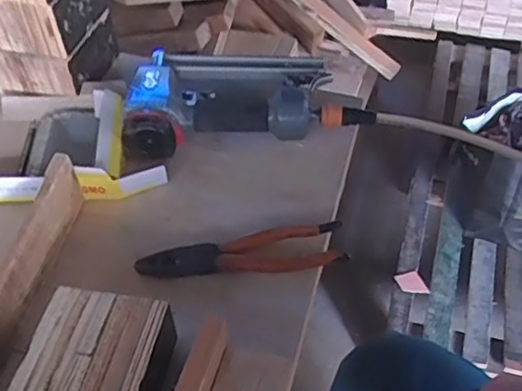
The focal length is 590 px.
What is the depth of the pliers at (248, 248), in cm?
57.5
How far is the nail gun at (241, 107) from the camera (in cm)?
69.0
